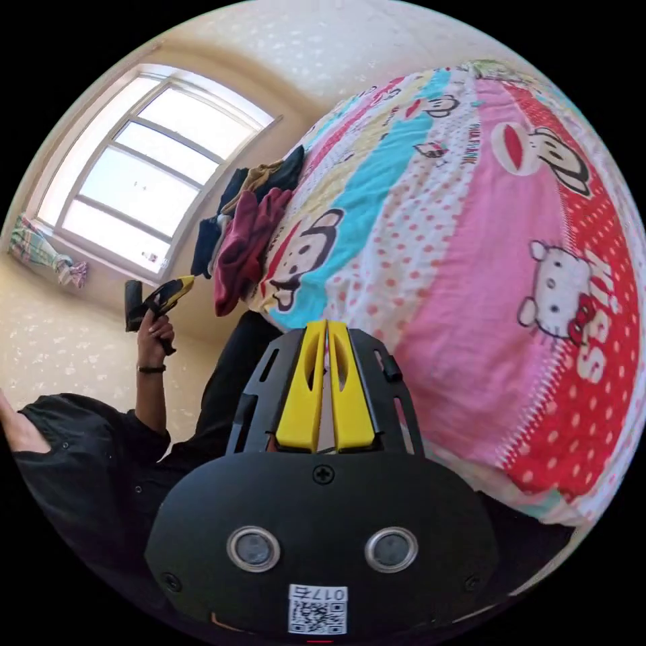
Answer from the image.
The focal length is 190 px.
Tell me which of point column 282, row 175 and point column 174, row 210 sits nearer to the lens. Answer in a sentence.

Of point column 282, row 175 and point column 174, row 210, the shallower in depth is point column 282, row 175.

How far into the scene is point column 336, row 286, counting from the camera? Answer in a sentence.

The estimated depth of point column 336, row 286 from the camera is 227 mm.

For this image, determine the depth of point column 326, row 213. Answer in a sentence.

Point column 326, row 213 lies at roughly 315 mm from the camera.

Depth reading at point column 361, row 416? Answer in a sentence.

Point column 361, row 416 sits 67 mm from the camera.

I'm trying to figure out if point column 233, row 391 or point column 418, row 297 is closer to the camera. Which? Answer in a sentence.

Looking at point column 233, row 391 and point column 418, row 297, the camera sits closer to point column 418, row 297.

